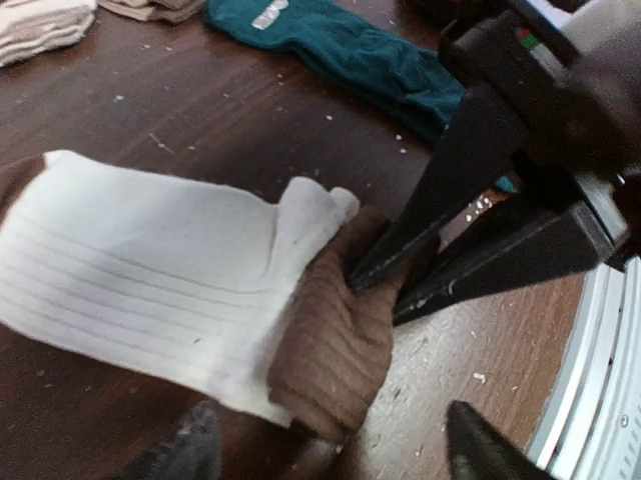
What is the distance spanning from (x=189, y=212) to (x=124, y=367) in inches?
2.64

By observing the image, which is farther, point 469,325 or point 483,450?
point 469,325

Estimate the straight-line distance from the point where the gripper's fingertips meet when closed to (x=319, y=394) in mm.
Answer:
11

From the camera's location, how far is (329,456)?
11.3cm

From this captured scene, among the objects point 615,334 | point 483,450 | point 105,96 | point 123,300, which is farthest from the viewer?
point 615,334

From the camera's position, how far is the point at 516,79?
0.226ft

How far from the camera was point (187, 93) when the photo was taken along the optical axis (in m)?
0.155

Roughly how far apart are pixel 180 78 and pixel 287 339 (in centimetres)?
15.1

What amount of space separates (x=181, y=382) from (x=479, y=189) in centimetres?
11.7

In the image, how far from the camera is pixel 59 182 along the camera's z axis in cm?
11.4

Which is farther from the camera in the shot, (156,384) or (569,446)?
(569,446)

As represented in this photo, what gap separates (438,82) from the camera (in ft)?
0.680

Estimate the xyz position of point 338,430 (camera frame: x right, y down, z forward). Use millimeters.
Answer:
(3, 56, 93)

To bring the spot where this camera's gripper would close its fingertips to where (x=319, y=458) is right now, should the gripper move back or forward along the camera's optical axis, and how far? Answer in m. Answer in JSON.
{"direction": "forward", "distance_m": 0.019}

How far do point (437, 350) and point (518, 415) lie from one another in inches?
2.54

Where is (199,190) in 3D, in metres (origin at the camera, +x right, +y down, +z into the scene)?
(-0.055, -0.025, 0.136)

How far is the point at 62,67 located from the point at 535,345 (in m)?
0.323

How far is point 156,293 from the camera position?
115mm

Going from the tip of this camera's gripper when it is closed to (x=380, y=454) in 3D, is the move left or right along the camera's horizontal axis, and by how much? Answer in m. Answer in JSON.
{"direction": "right", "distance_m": 0.020}

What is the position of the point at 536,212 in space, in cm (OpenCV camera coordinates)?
(6.2, -1.1, 8.8)

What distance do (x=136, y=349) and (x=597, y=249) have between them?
15.3 cm

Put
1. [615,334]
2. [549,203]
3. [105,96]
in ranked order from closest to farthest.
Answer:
[549,203] → [105,96] → [615,334]

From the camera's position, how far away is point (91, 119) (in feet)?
0.438

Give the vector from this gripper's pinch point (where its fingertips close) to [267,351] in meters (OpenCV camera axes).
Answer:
(-0.023, -0.015, 0.024)

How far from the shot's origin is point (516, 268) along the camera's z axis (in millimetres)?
86

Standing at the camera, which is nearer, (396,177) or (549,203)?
(549,203)

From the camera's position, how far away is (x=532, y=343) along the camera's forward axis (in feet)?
0.528
